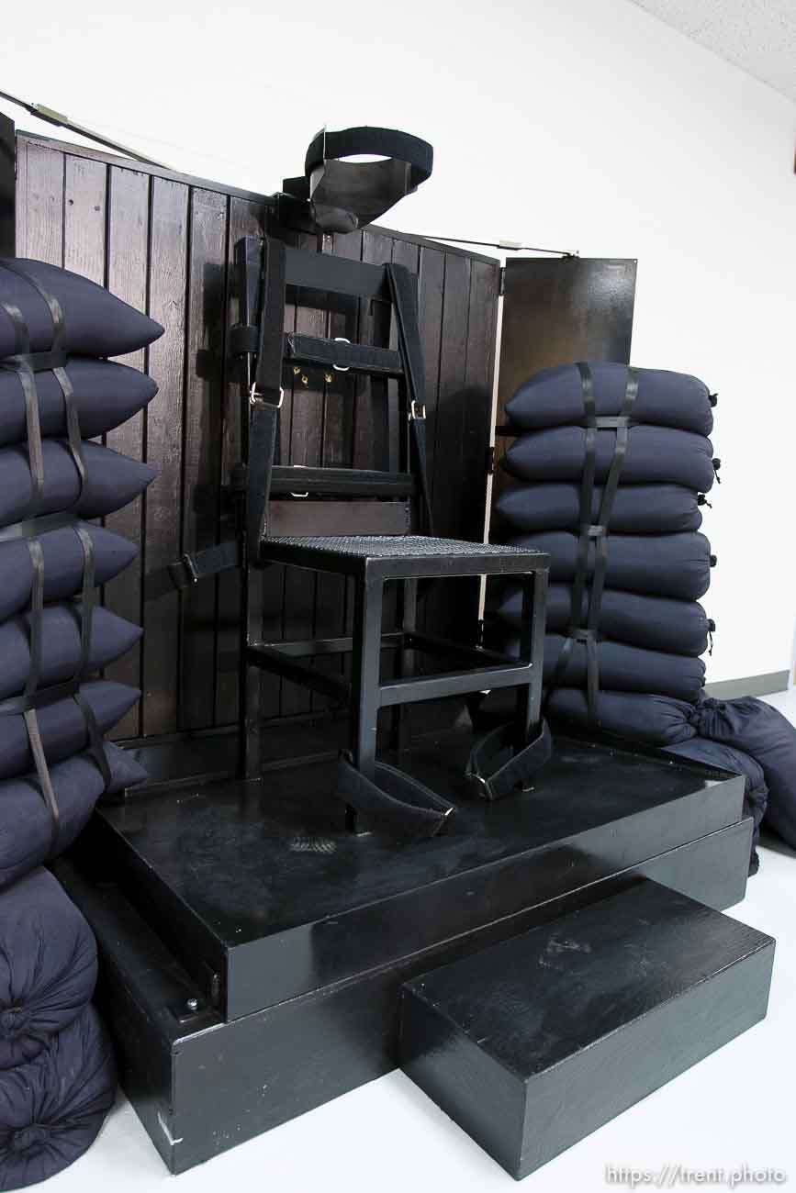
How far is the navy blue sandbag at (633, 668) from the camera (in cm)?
210.2
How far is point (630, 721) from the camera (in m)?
2.105
